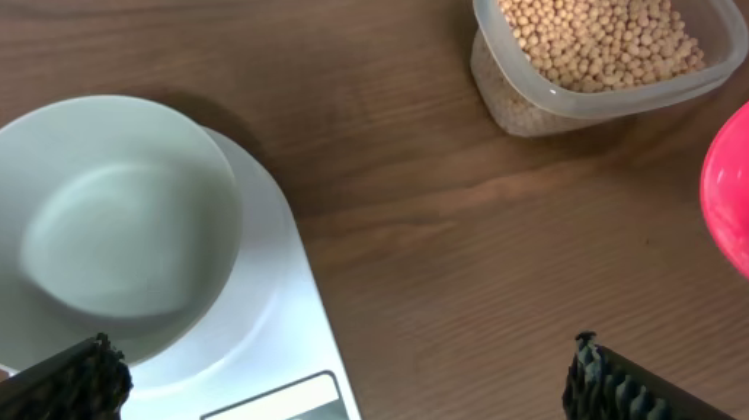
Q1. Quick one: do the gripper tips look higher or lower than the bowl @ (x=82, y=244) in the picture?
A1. The gripper tips are lower in the picture.

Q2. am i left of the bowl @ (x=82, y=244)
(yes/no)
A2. no

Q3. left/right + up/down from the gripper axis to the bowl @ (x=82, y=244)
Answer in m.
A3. The alignment correction needed for the bowl @ (x=82, y=244) in the end effector's frame is 0.130 m to the left and 0.045 m down.

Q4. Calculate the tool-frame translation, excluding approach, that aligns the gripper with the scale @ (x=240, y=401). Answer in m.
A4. You'd move 0.053 m to the left and 0.115 m down.

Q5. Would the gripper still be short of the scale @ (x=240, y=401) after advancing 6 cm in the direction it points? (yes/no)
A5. yes

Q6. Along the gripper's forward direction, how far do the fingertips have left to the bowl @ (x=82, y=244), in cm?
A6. 12.5 cm forward.

